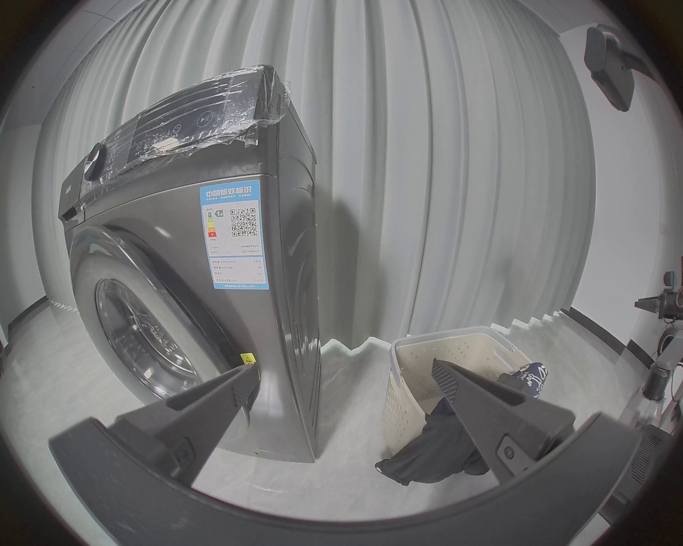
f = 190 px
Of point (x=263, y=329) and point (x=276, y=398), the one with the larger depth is point (x=276, y=398).
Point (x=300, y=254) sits 31.2 centimetres from the camera.
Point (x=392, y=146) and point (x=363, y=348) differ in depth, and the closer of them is point (x=392, y=146).
